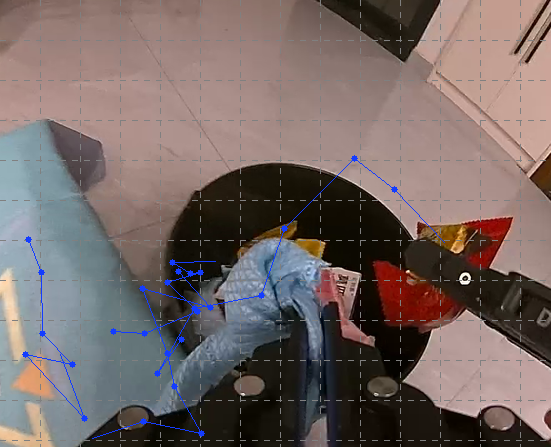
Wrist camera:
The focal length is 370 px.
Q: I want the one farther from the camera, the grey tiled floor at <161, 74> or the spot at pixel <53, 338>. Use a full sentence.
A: Depth comparison of the grey tiled floor at <161, 74> and the spot at pixel <53, 338>: the farther is the grey tiled floor at <161, 74>.
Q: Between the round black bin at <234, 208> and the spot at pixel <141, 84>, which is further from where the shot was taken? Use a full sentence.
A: Of the spot at pixel <141, 84> and the round black bin at <234, 208>, the one with the larger depth is the spot at pixel <141, 84>.
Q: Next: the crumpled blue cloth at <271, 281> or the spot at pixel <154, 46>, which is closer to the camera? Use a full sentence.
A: Checking the crumpled blue cloth at <271, 281> against the spot at pixel <154, 46>, the one with less depth is the crumpled blue cloth at <271, 281>.
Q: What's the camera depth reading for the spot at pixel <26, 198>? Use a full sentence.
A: The spot at pixel <26, 198> lies at roughly 0.293 m from the camera.
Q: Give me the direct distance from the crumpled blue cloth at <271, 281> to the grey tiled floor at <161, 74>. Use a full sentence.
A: The direct distance between the crumpled blue cloth at <271, 281> and the grey tiled floor at <161, 74> works out to 1.098 m.
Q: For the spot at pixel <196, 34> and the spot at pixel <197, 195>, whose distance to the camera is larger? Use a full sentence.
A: For the spot at pixel <196, 34> versus the spot at pixel <197, 195>, the deeper object is the spot at pixel <196, 34>.
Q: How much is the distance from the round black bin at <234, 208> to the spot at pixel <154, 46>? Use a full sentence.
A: The distance separating the round black bin at <234, 208> and the spot at pixel <154, 46> is roughly 1.082 m.
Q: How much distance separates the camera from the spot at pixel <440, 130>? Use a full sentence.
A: The range from the camera to the spot at pixel <440, 130> is 1.312 m.
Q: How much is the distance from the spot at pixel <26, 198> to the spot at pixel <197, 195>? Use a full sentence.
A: In the real scene, the spot at pixel <26, 198> and the spot at pixel <197, 195> are separated by 0.170 m, point to point.
